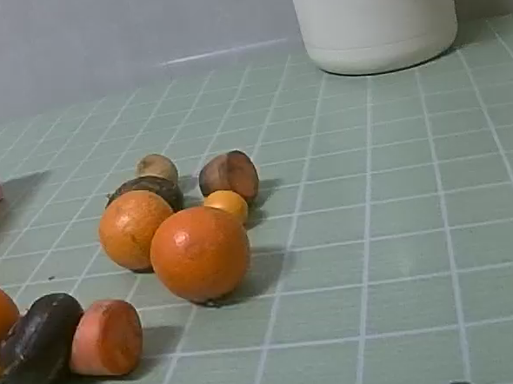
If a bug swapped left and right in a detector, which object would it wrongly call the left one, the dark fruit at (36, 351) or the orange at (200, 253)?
the orange

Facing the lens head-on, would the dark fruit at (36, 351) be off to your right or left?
right

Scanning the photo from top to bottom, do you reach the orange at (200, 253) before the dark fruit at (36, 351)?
yes

